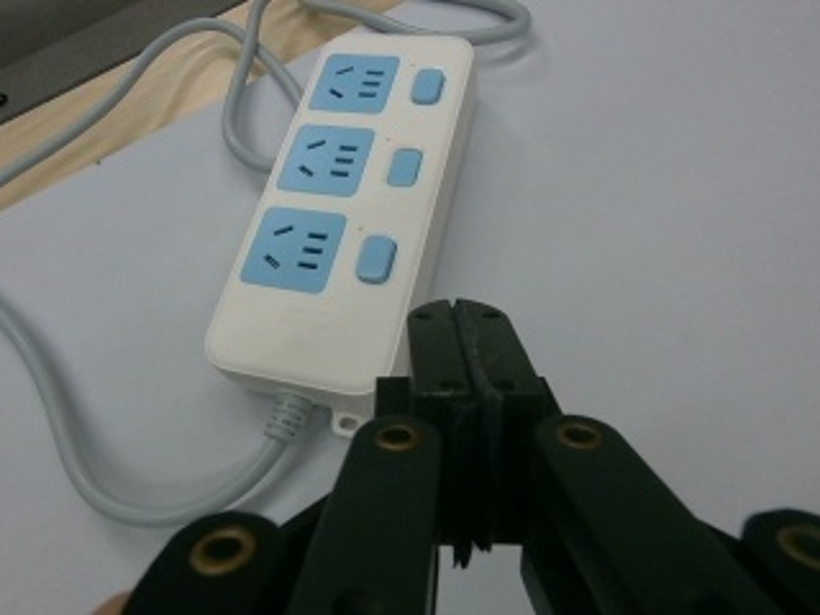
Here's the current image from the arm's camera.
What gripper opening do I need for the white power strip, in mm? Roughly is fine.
I'd say 73 millimeters.
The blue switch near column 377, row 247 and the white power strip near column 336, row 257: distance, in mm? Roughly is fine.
Approximately 16 millimeters.
